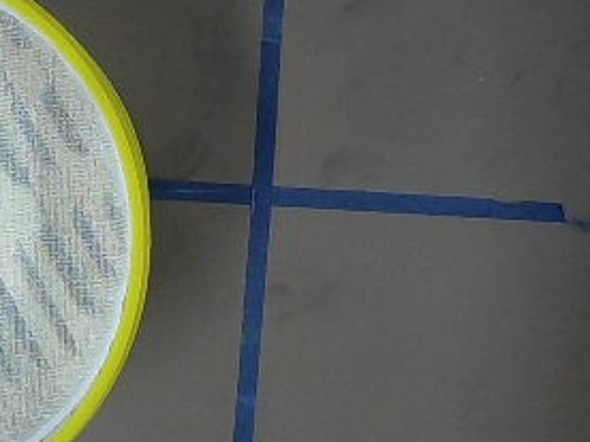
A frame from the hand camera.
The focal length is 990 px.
distance camera pixel (497, 82) It's about 19.7 in away.
What is the Euclidean distance between pixel (41, 323) and pixel (497, 82)? Approximately 10.0 in.
Find the distance between pixel (398, 321) and the camera. That's 20.0 in.
Estimate the distance between the camera and pixel (353, 312). It's about 19.9 in away.
Tell me the distance between pixel (490, 101) and pixel (353, 312). About 4.9 in, straight-line.
In this picture, how far from the camera is pixel (41, 323)? Roughly 15.6 in from the viewpoint.
